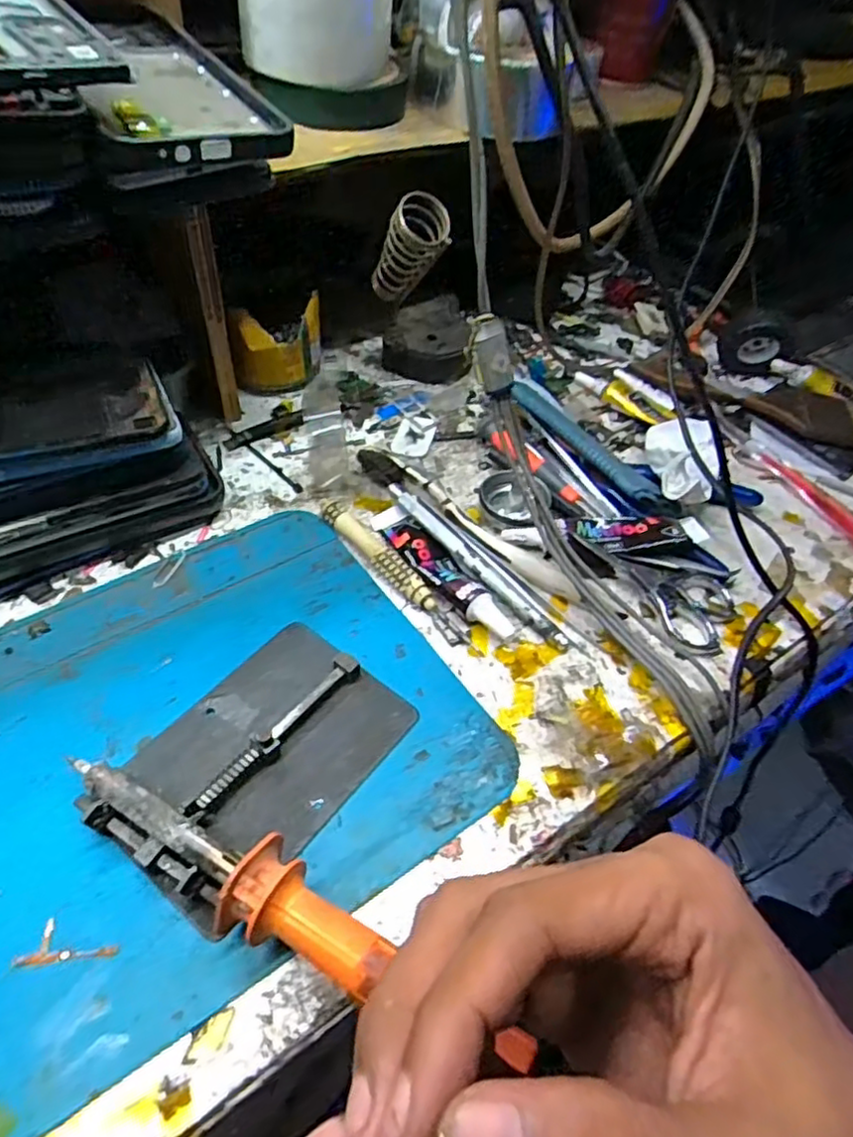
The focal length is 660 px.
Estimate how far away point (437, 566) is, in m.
0.343
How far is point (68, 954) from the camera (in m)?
0.230
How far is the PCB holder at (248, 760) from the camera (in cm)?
27.4
